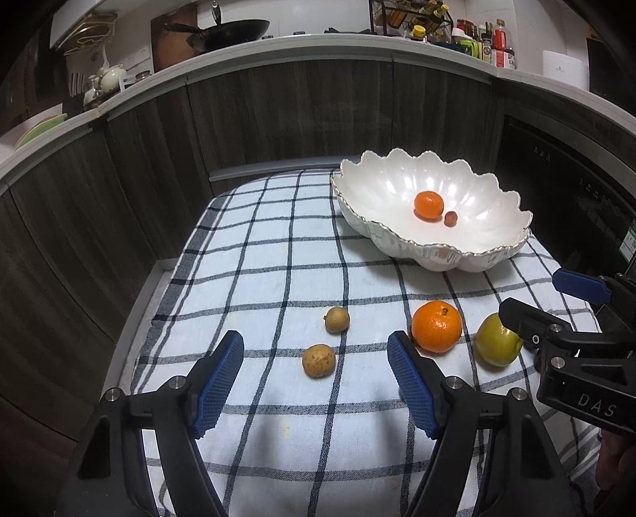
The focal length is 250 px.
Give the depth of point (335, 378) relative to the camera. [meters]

~0.184 meters.

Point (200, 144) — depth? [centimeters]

~62.8 centimeters.

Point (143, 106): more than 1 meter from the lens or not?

No.

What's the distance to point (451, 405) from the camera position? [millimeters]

~62 millimeters.

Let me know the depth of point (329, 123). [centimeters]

~61.6 centimeters.

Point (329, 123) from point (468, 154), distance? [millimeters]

~490 millimeters.

